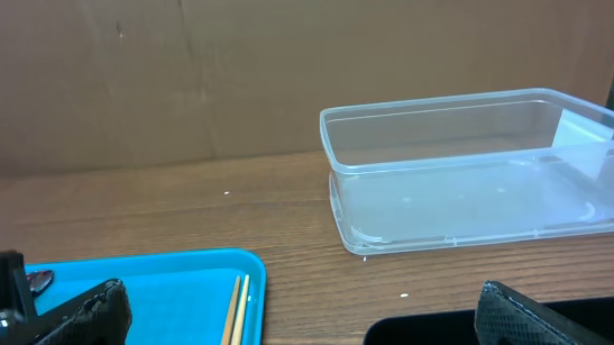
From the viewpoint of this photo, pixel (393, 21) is 21 inches away.
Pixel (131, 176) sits 24 inches from the camera.
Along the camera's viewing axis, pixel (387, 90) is 23 inches out.
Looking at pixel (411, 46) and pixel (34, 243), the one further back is pixel (411, 46).
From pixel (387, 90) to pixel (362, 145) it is 5 inches.
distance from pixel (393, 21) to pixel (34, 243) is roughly 23 inches
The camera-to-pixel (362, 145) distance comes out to 20 inches.
